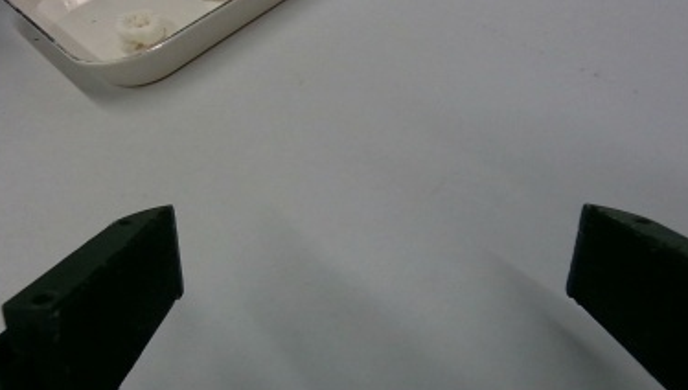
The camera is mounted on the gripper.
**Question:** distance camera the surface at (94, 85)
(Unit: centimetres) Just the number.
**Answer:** 19

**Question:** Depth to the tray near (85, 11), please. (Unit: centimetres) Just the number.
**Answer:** 22

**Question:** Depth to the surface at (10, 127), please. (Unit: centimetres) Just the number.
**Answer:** 17

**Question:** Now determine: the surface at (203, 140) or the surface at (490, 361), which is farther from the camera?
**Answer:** surface at (203, 140)

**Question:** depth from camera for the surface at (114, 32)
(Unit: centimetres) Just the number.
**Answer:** 21

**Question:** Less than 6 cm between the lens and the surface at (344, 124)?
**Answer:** No

